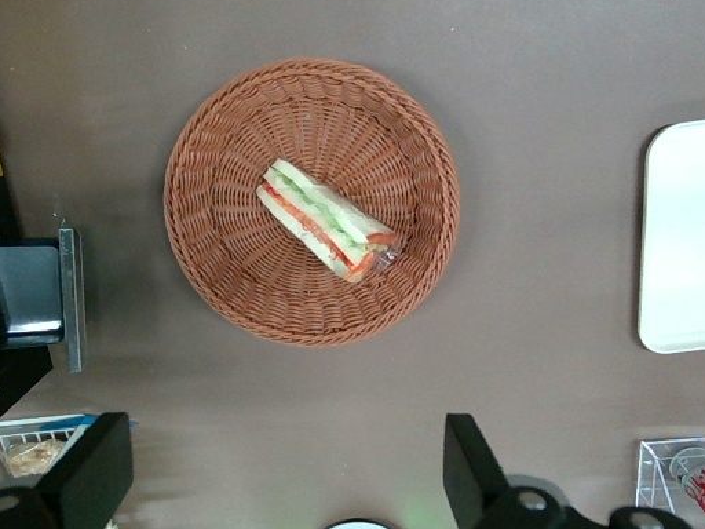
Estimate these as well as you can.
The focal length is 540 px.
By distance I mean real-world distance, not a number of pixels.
range the point at 584,219 to the point at 46,353 - 24.8 inches.
farther of the point at 55,54 and the point at 453,420 - The point at 55,54.
the point at 86,183 distance from viewpoint - 22.5 inches.
the point at 225,267 depth value - 22.8 inches.
straight-line distance the point at 86,183 to the point at 567,161 - 20.4 inches.
lens-to-point at 46,353 distance - 24.1 inches.
measured depth of the point at 567,161 - 22.3 inches.
the point at 584,219 camera distance - 23.2 inches.
